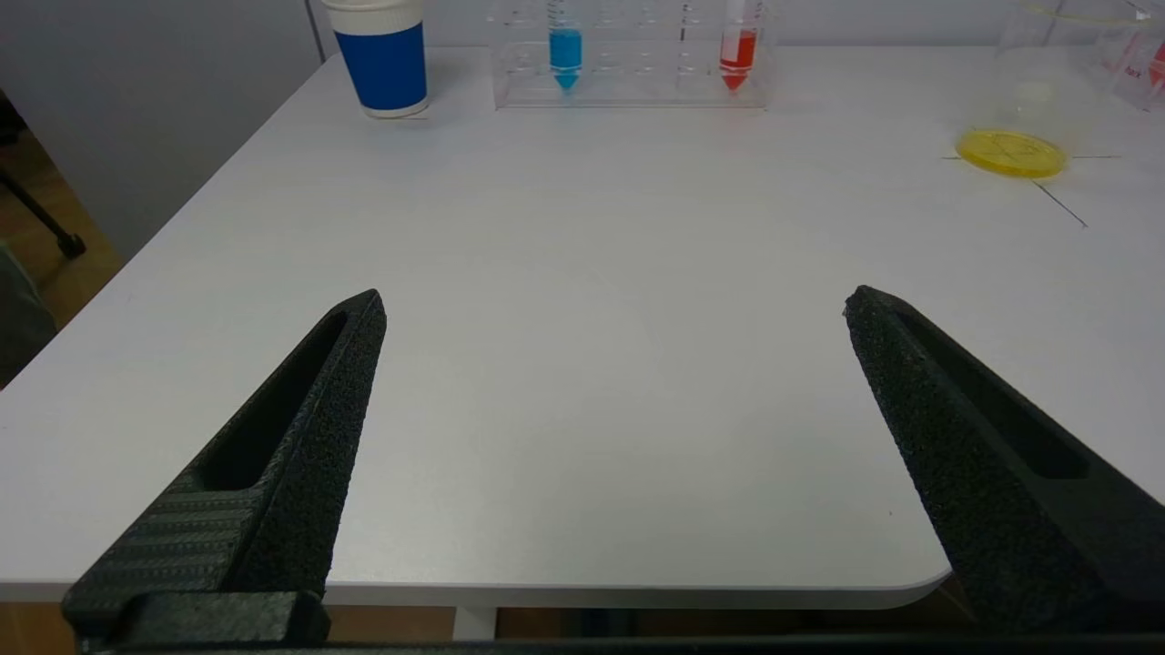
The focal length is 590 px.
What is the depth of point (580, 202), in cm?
40.5
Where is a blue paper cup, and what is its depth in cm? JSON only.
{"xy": [394, 39], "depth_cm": 47.4}
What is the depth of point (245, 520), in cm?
6.9
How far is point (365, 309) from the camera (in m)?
0.109
